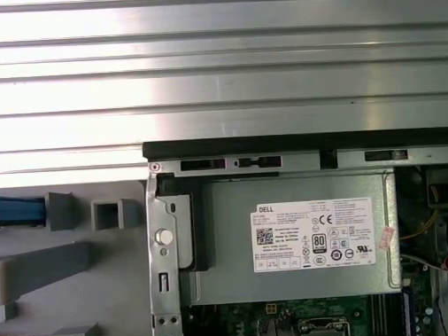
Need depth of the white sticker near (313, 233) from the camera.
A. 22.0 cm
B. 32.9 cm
A
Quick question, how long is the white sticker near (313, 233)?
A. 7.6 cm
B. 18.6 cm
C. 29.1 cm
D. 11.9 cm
A
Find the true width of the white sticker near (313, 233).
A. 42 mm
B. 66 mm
A
